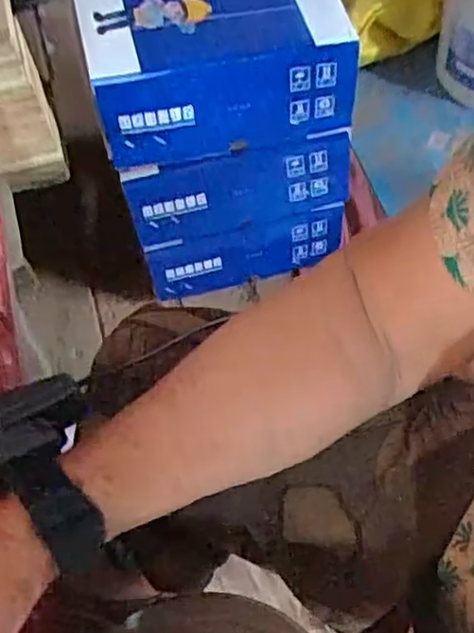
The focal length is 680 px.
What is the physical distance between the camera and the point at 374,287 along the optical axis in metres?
0.375

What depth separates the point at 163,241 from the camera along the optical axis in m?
0.945

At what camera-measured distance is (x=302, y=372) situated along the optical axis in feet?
1.244

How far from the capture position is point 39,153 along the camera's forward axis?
0.746 m

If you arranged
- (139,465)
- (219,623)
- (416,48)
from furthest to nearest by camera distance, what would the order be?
(416,48) > (219,623) > (139,465)

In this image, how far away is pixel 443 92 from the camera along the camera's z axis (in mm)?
1224

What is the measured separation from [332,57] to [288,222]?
251 millimetres

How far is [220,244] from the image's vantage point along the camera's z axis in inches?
38.33

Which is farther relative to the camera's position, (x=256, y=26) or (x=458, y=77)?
(x=458, y=77)

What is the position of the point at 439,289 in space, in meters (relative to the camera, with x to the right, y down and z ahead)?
(0.110, -0.015, 0.363)

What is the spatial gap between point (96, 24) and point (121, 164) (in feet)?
0.481

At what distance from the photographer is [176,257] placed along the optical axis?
977 mm

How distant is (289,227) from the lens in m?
0.982

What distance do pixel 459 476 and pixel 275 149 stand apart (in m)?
0.540

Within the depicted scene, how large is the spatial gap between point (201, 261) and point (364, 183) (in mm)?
287

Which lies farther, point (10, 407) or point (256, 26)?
point (256, 26)

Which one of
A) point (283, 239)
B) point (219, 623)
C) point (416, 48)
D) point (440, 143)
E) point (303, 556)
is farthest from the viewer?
point (416, 48)

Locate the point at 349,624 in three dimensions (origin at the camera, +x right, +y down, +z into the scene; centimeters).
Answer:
(8.3, 22.9, 48.3)

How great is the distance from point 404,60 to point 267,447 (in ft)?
3.672

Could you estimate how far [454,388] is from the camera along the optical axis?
426 millimetres

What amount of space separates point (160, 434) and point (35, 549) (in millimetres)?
78

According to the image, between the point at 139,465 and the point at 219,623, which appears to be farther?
the point at 219,623

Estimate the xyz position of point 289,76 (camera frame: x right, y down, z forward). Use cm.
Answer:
(5.9, -25.7, 76.5)
